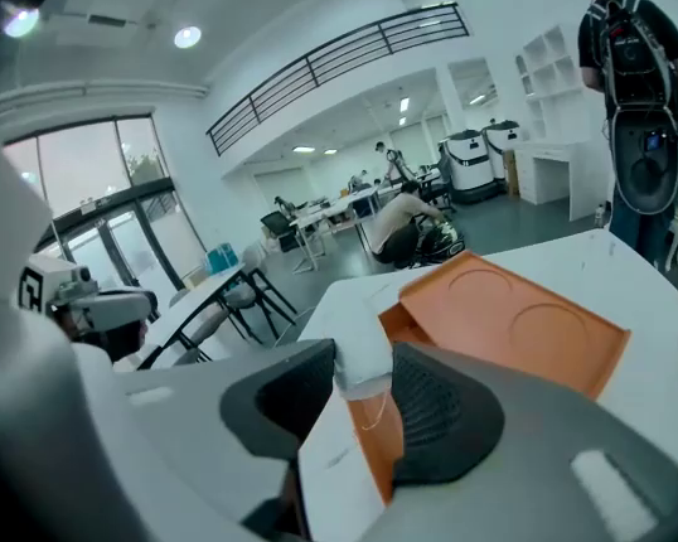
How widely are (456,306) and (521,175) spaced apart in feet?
8.829

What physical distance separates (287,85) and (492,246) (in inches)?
170.10

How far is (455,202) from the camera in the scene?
98.55 inches

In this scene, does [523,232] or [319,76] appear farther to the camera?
[319,76]

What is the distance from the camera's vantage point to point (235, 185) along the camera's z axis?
177.30 inches

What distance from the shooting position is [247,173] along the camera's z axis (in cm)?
489.8

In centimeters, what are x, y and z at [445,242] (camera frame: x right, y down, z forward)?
(94.5, -24.0, 151.3)

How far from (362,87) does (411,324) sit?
371.6 centimetres

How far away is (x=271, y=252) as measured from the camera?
4955 mm

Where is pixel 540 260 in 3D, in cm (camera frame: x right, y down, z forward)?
(37.2, -0.8, 24.1)

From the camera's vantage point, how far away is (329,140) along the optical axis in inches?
182.97

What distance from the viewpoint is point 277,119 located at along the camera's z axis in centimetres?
302.3

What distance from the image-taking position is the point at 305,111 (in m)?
2.805

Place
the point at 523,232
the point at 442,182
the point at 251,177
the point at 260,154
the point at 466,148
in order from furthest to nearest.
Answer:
1. the point at 251,177
2. the point at 260,154
3. the point at 442,182
4. the point at 466,148
5. the point at 523,232

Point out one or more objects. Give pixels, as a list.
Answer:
- orange box [513, 333]

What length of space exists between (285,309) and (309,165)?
5.032m

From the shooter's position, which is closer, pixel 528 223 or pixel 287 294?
pixel 528 223

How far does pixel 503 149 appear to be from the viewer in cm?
165.6
